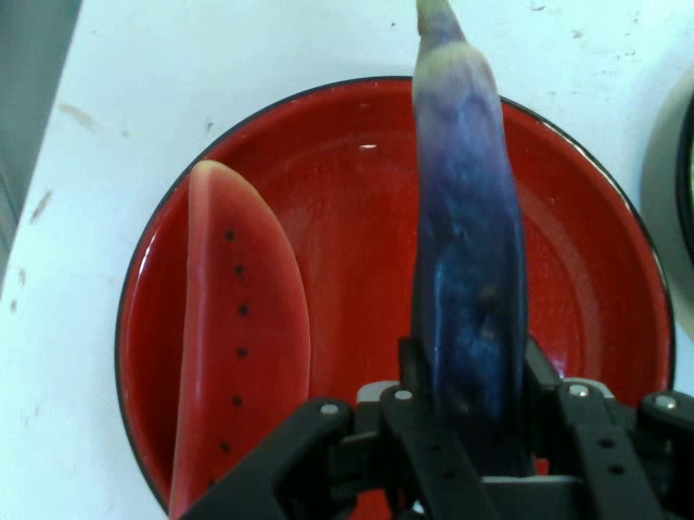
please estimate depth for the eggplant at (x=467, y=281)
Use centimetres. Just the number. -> 15.6
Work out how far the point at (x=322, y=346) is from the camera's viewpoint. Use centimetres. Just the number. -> 32.1
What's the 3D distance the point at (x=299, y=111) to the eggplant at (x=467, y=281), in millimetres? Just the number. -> 183
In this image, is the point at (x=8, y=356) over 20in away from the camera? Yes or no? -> no
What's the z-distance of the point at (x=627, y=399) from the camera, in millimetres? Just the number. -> 284
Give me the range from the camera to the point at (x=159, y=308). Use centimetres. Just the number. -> 31.0
